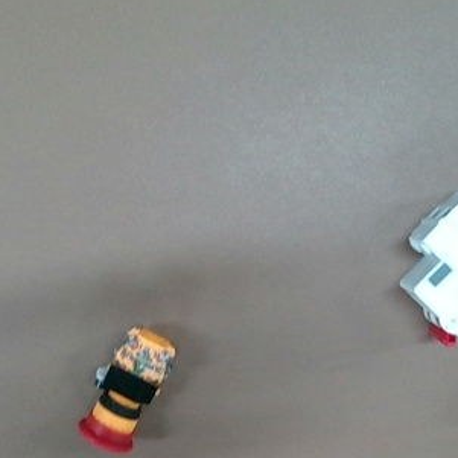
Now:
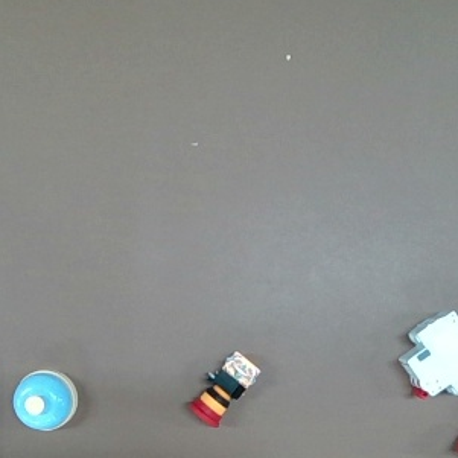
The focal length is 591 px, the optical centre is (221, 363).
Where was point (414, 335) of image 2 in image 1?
[419, 241]
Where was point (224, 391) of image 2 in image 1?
[125, 397]
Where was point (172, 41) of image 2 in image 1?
out of view
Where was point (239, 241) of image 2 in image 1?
[95, 141]
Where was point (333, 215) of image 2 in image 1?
[244, 57]
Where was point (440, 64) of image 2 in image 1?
out of view
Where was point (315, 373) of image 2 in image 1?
[268, 333]
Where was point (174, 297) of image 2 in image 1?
[16, 259]
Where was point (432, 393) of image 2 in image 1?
out of view
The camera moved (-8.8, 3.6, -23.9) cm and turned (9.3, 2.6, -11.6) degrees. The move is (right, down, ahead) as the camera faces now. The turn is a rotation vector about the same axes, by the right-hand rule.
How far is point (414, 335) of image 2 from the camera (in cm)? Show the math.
Same point in image 1: (419, 241)
Lens distortion: small
Corrected for the turn = (419, 241) rotated by (-9.3, -2.6, 11.6) degrees = (397, 377)
Parallax in y = 377 - 335 = 42 px
Pixels from centre = 377 - 363 = 14 px
Depth = (focal length * move down - pixels from centre * move ahead) / parallax = (591 * 3.6 - 14 * (-23.9)) / 42 = (2127.6 - (-334.6)) / 42 = 2462.2 / 42 = 58.6 cm
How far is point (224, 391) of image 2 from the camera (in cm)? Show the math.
Same point in image 1: (125, 397)
Lens distortion: small
Corrected for the turn = (125, 397) rotated by (-9.3, -2.6, 11.6) degrees = (80, 471)
Parallax in x = 80 - 224 = -144 px
Pixels from centre = 80 - 221 = -141 px
Depth = (focal length * move right - pixels from centre * move ahead) / parallax = (591 * (-8.8) - (-141) * (-23.9)) / (-144) = (-5200.8 - 3369.9) / (-144) = -8570.7 / (-144) = 59.5 cm
